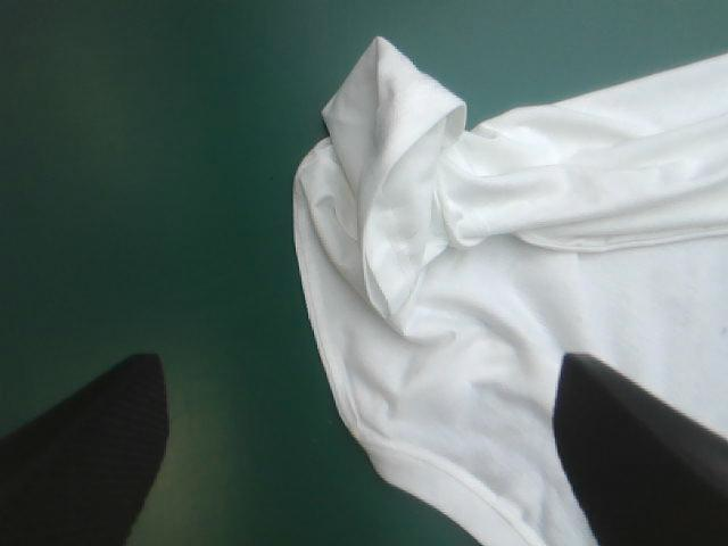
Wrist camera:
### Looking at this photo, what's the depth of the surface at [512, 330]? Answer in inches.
11.8 in.

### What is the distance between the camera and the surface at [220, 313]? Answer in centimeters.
33.6 cm.

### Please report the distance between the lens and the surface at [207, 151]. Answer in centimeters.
34.6 cm.

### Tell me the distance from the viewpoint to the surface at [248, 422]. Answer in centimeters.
32.8 cm.

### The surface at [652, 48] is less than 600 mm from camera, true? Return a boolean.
True

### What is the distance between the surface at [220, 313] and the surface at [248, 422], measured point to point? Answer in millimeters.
66 mm.

